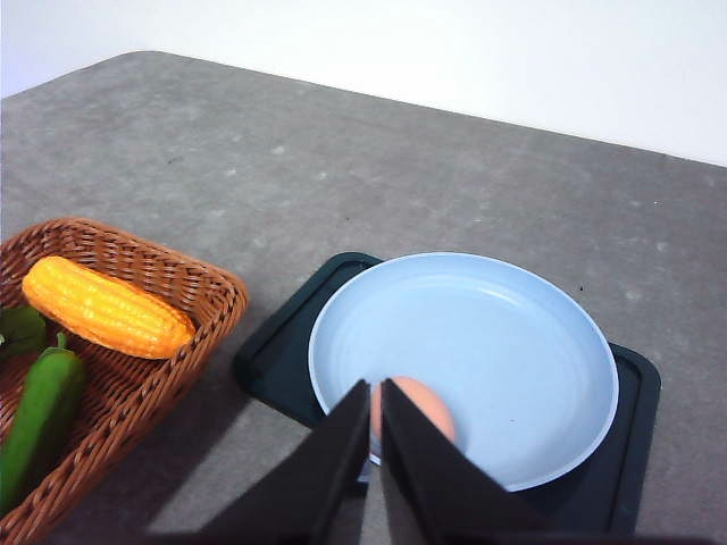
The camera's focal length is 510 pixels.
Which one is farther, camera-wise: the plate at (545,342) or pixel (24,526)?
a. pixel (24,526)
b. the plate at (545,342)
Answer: b
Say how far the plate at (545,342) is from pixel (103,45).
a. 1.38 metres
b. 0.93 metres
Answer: b
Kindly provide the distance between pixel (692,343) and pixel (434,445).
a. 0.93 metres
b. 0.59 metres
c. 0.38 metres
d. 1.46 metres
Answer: c
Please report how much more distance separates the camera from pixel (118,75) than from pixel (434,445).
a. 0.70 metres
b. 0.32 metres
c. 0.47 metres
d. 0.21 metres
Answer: a
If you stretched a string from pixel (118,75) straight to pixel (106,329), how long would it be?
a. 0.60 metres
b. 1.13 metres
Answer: a
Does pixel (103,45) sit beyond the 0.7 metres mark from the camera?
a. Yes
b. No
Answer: a
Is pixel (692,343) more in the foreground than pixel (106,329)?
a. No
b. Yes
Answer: a
